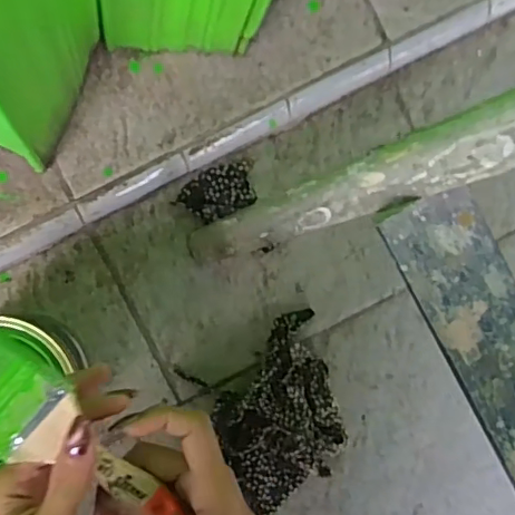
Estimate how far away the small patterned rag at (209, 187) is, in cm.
55.2
